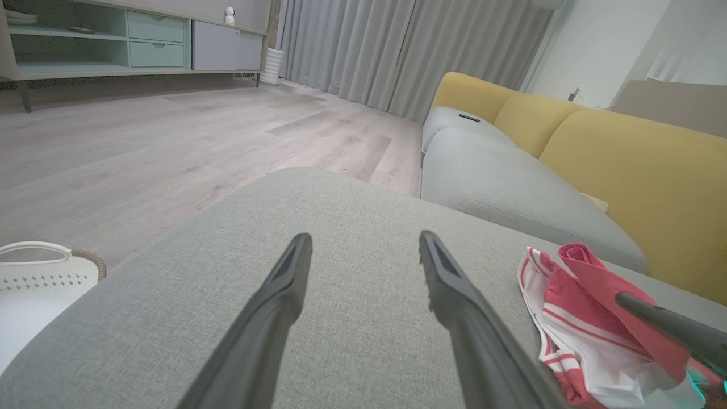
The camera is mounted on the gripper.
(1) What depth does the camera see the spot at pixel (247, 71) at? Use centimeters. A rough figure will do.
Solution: 255 cm
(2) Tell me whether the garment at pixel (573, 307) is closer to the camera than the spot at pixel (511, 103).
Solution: Yep
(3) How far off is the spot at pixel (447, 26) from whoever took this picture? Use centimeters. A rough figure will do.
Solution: 319 cm
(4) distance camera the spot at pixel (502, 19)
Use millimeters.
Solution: 3057 mm
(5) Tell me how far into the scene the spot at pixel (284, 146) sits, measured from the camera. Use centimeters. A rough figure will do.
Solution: 159 cm
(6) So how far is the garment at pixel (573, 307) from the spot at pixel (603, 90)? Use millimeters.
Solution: 2142 mm
